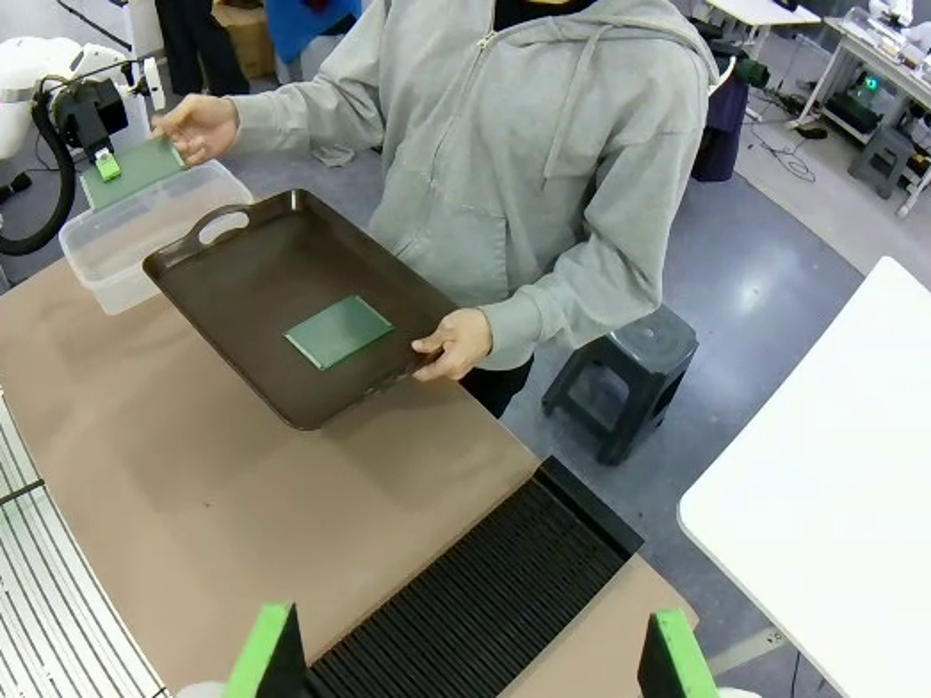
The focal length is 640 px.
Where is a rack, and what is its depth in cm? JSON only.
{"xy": [463, 622], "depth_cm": 77.6}
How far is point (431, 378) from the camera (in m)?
0.768
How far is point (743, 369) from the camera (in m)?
2.310
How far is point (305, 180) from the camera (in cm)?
246.7
